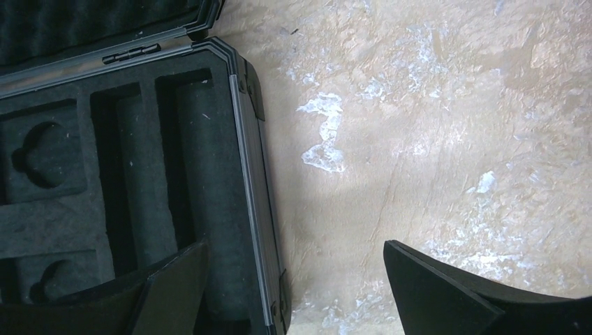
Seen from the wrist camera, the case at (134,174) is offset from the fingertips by 12.2 centimetres left.
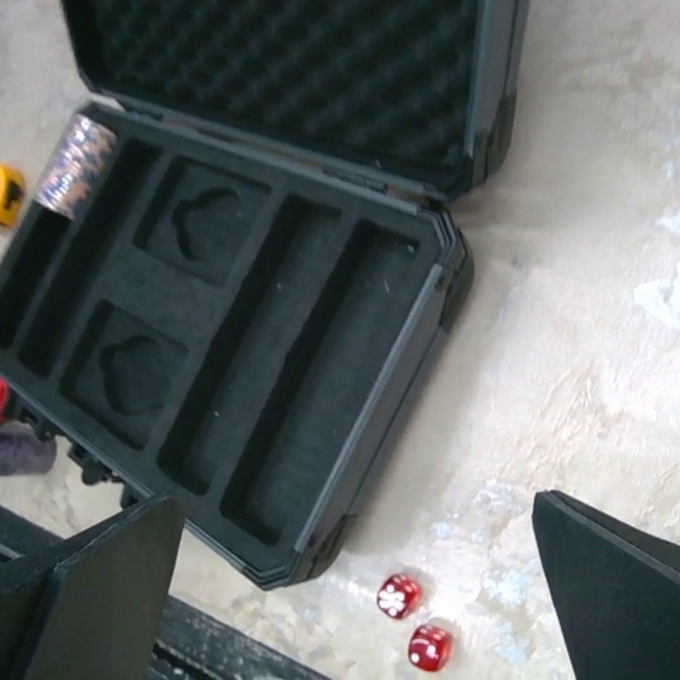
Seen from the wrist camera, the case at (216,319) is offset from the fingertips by 8.3 centimetres left.
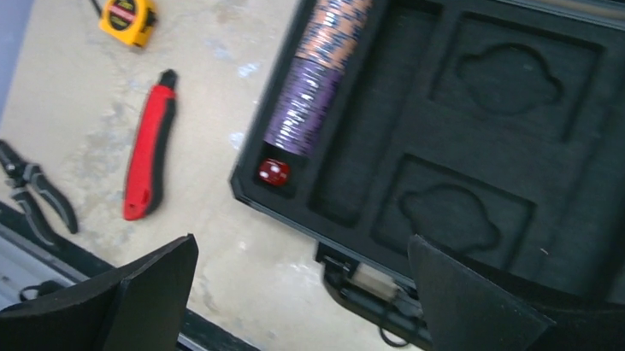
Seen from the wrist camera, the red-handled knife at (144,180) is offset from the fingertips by 16.2 centimetres left.
